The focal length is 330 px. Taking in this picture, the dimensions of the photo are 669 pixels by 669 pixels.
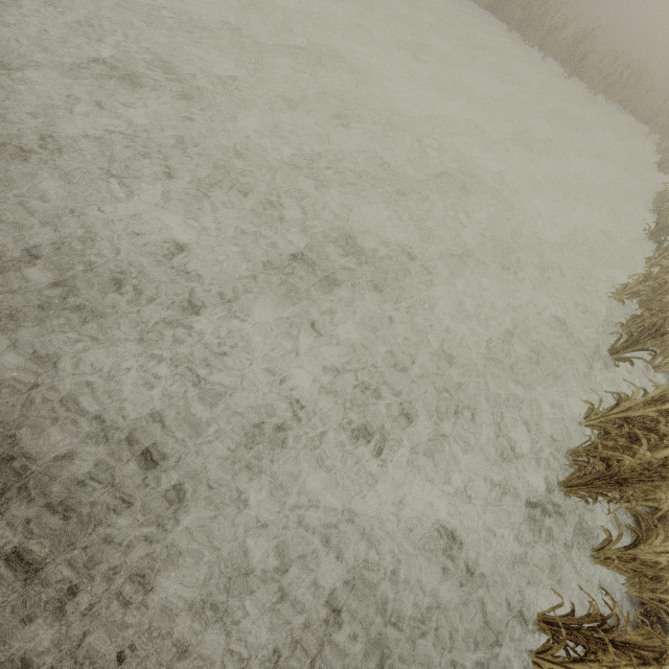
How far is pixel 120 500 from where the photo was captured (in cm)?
319

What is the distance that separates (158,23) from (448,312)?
879 centimetres

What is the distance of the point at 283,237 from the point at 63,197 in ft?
9.85

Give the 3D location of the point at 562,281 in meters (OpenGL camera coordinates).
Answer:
(5.56, 1.29, -8.15)

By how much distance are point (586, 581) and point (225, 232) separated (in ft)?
23.2

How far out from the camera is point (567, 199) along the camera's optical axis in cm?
1084

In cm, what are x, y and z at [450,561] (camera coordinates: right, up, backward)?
(137, -270, -398)

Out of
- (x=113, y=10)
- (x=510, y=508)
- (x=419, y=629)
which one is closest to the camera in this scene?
(x=419, y=629)

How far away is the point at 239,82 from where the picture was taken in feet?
24.1

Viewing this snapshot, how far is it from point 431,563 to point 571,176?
13.8 m

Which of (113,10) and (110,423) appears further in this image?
(113,10)

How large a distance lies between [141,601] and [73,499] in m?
1.09

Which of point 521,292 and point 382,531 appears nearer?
point 382,531

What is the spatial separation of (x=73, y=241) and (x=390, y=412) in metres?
4.69

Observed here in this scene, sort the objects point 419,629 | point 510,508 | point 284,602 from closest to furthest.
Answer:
point 284,602, point 419,629, point 510,508

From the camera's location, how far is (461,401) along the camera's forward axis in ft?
17.1

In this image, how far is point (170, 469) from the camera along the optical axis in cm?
345

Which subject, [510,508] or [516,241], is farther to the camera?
[516,241]

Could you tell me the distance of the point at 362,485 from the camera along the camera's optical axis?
406 cm

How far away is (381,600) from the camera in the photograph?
353cm

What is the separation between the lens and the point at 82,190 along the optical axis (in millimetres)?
4621

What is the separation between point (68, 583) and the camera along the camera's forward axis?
2799 mm

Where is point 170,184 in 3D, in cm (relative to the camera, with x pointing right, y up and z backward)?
(-257, 235, -525)
